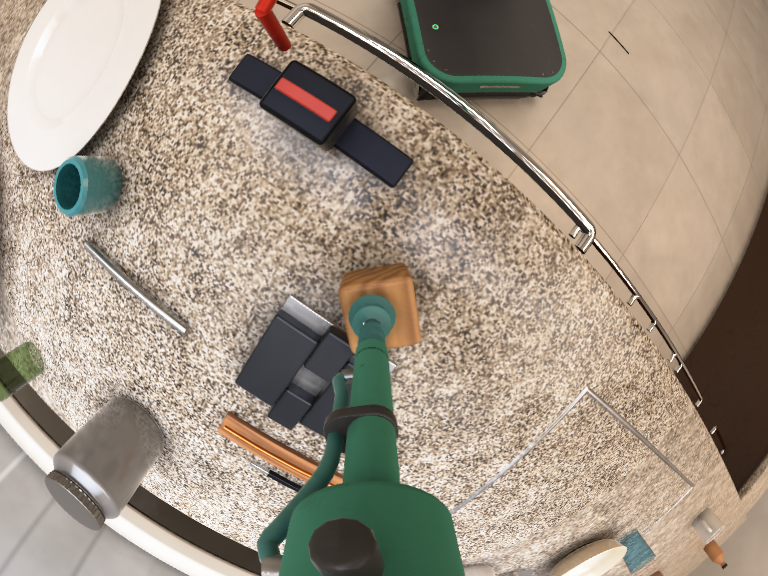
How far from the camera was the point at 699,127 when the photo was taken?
1038 mm

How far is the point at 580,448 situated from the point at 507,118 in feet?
3.66

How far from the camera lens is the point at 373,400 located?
121 mm

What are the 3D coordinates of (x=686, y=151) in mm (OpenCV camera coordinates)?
(1526, -688, 1080)

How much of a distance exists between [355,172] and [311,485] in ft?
0.77

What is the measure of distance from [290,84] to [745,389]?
214.9cm

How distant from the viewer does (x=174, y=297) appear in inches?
11.36

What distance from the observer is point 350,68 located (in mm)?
239

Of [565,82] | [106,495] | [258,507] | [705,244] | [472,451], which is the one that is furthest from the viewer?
[705,244]

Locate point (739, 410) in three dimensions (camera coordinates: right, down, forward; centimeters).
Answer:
(178.8, 61.6, 89.1)

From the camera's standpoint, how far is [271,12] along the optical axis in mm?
137

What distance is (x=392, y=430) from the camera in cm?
11.0

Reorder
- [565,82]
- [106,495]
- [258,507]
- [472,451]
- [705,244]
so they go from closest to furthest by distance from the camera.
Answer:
[106,495] → [472,451] → [258,507] → [565,82] → [705,244]

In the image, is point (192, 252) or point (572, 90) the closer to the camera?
point (192, 252)

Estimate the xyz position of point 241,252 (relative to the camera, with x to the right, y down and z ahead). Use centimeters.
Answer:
(-12.8, -3.2, 27.9)

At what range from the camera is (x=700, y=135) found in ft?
3.45

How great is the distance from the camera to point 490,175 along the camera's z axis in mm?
267

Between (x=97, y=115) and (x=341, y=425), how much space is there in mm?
371

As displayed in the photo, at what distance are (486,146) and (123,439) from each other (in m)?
1.26

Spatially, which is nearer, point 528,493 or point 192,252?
point 192,252

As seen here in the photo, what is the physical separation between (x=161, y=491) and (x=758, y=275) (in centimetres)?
270.7

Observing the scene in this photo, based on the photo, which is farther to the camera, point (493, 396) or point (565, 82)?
point (565, 82)

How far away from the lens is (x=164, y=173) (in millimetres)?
255
